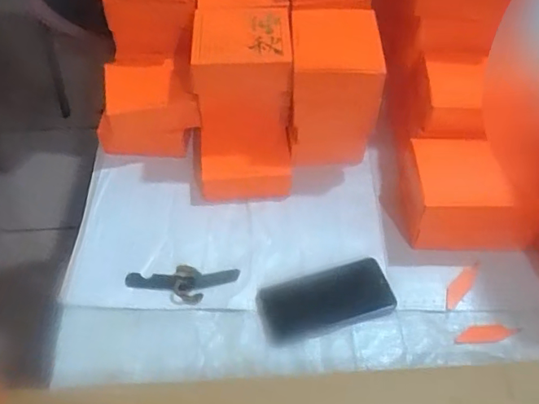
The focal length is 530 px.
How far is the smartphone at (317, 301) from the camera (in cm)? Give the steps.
Edge pixels: (260, 319), (388, 283)
Actual size parallel to the image plane ≈ 16.9 cm
Size in pixels = √((388 - 260)² + (319 - 283)²) = 133 px
Distance = focal length · actual size / size in pixels = 530 · 16.9 / 133 = 67.3 cm
